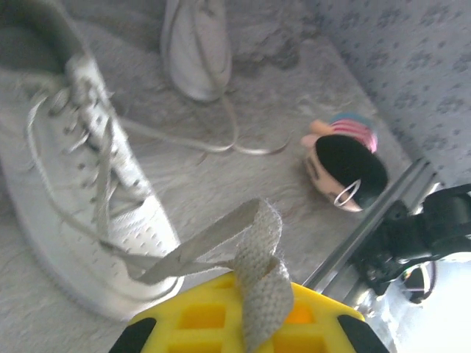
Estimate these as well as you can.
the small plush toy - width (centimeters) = 9
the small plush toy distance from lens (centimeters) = 36
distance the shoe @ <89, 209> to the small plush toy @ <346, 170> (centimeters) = 29
